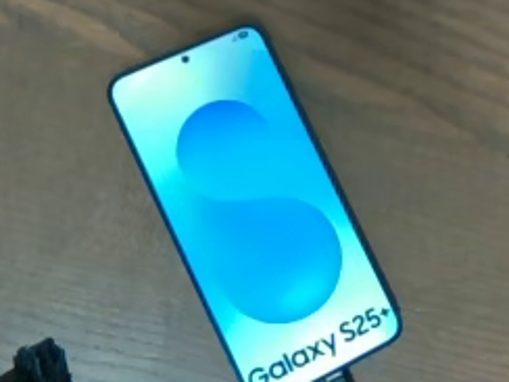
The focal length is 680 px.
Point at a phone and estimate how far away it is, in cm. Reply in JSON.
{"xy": [232, 163], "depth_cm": 30.1}
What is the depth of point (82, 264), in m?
0.292
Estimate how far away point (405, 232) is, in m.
0.320
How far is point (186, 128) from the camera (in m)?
0.300
